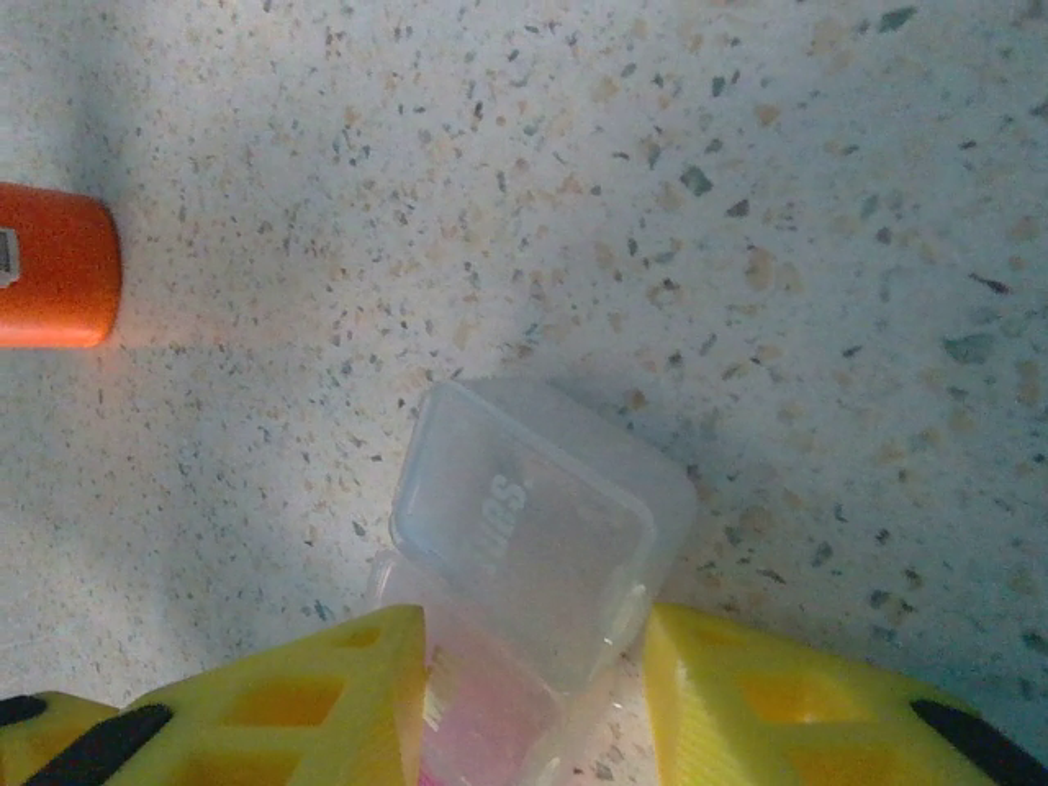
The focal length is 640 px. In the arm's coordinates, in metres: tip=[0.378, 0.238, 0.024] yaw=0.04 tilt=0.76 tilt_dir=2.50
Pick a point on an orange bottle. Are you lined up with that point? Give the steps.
Orange bottle: at (59, 249)
Where the gripper would land, going straight down: (535, 637)
Gap right in the picture: about -0.175 m
Gap up in the picture: about 0.081 m
Picture right, in the arm's axes = (cos(yaw), sin(yaw)) = (cos(0.04), sin(0.04)) = (0.999, 0.040)
Picture up, in the arm's axes = (-sin(yaw), cos(yaw)) = (-0.040, 0.999)
Move = gap right * picture right + gap up * picture up = -0.175 * (0.999, 0.040) + 0.081 * (-0.040, 0.999) = (-0.178, 0.074) m
Goal = tip + move = (0.378, 0.238) + (-0.178, 0.074) = (0.200, 0.312) m
Length of the move = sqrt((-0.178)^2 + 0.074^2) = 0.193 m
Lined up (within 0.02 m)? 0.193 >= 0.02, so no
